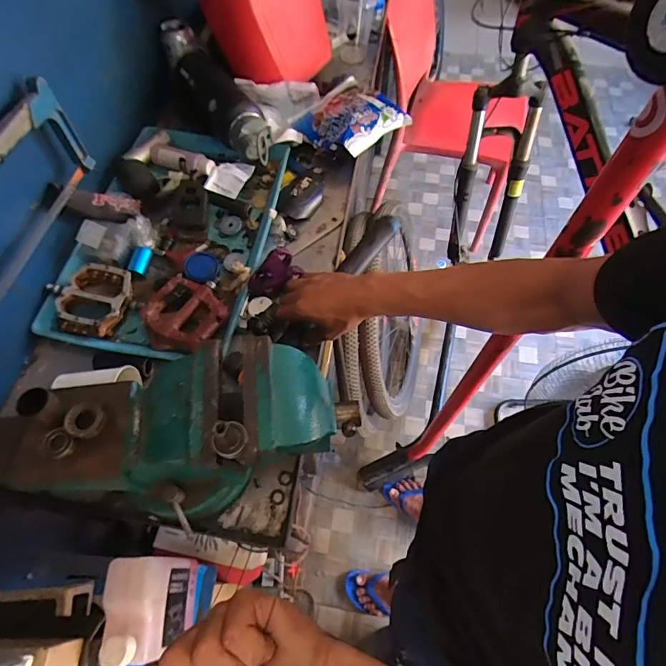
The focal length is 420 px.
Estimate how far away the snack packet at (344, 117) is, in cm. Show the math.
Edge pixels: (292, 128), (411, 120)
Physical size ≈ 22.9 cm
Size in the image = √((411 − 292)² + (128 − 120)²) = 119 px
Distance from the camera = focal length × physical size / size in the image = 420 × 22.9 / 119 = 80.8 cm
